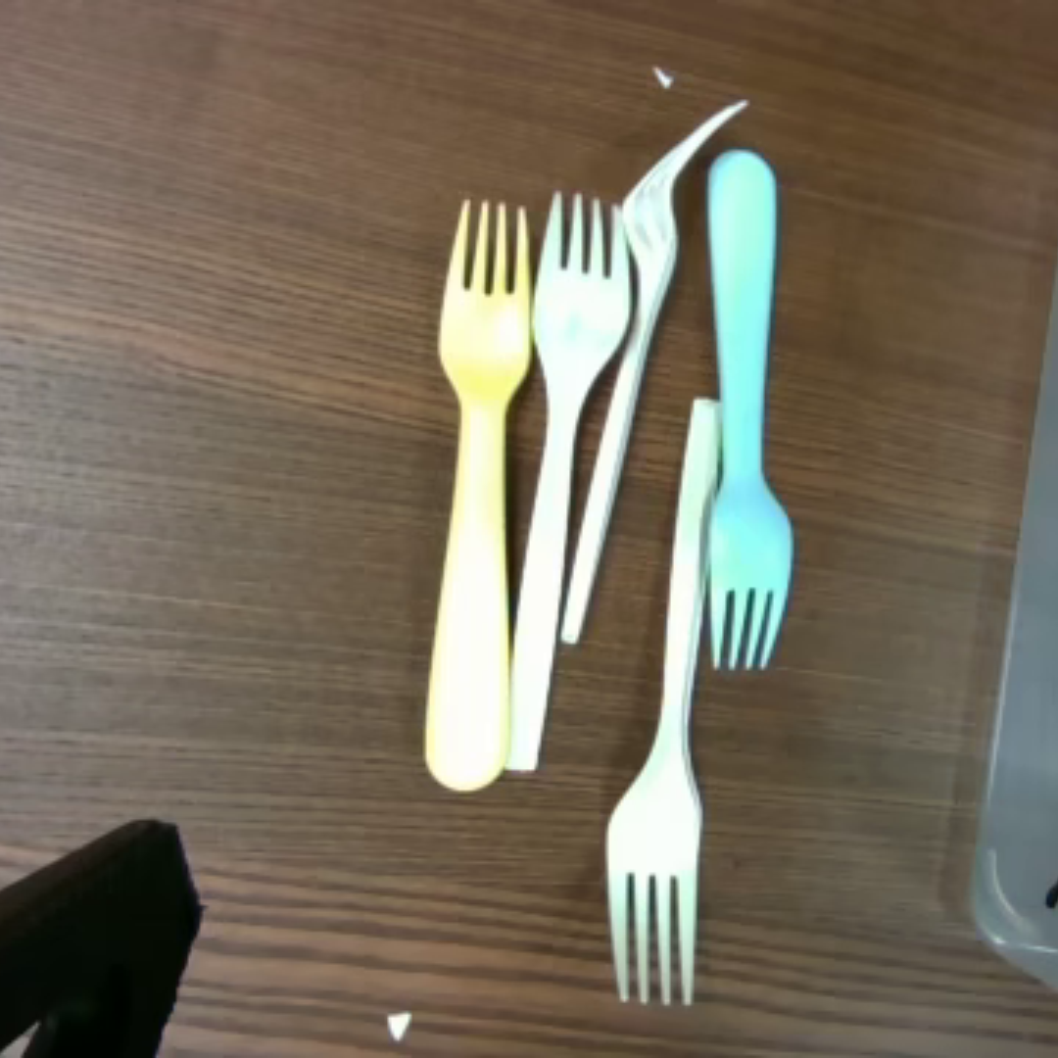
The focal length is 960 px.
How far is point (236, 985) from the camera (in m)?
0.236
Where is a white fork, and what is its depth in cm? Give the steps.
Position in the image: (583, 292)
Edge pixels: (530, 768), (593, 201)
Size in pixels = √((593 - 530)² + (768 - 201)²) = 570 px
Physical size ≈ 16.6 cm
Depth = focal length × physical size / size in pixels = 960 × 16.6 / 570 = 28.0 cm
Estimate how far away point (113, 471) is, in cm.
24.3
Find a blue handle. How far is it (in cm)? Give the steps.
Position in the image: (742, 204)
Edge pixels: (742, 151), (742, 474)
Size in pixels = 474 - 151 = 323 px
Physical size ≈ 10.1 cm
Depth = focal length × physical size / size in pixels = 960 × 10.1 / 323 = 30.0 cm
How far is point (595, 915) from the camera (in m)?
0.261
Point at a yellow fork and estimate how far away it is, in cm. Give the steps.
Position in the image: (486, 304)
Edge pixels: (469, 789), (490, 222)
Size in pixels = √((490 - 469)² + (789 - 222)²) = 567 px
Physical size ≈ 16.0 cm
Depth = focal length × physical size / size in pixels = 960 × 16.0 / 567 = 27.1 cm
